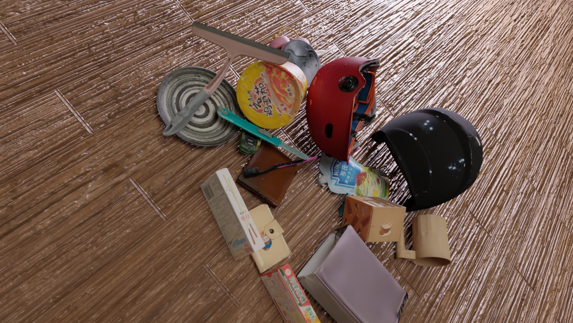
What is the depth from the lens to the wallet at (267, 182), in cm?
85.0
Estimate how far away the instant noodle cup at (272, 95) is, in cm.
86.2
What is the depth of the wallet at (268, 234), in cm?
79.7
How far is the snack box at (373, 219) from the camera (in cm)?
88.3
